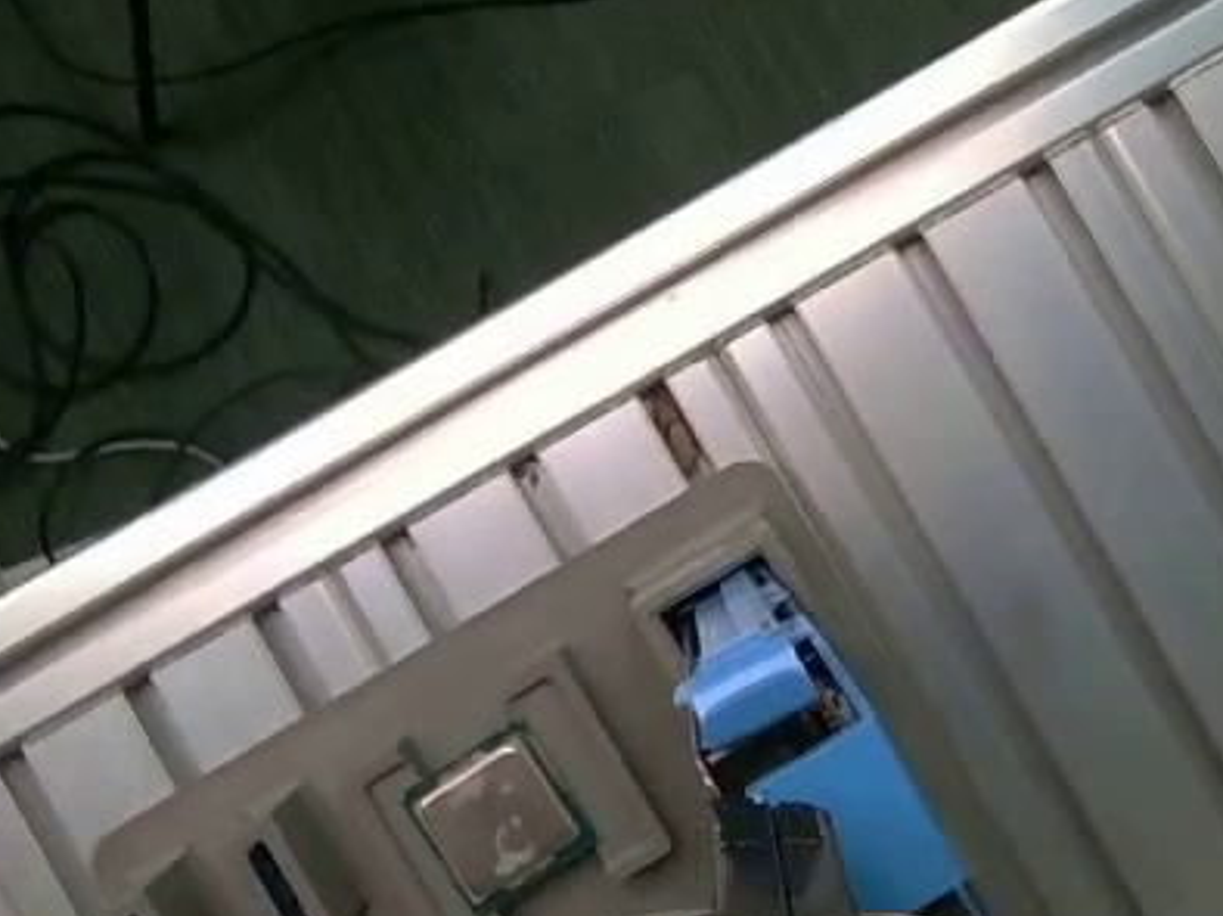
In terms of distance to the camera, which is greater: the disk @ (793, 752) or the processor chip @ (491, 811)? The processor chip.
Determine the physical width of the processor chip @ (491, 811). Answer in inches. 1.4 inches.
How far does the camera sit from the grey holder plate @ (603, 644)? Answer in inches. 12.7 inches.
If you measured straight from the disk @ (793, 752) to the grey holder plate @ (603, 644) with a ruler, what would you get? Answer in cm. 15.5 centimetres.
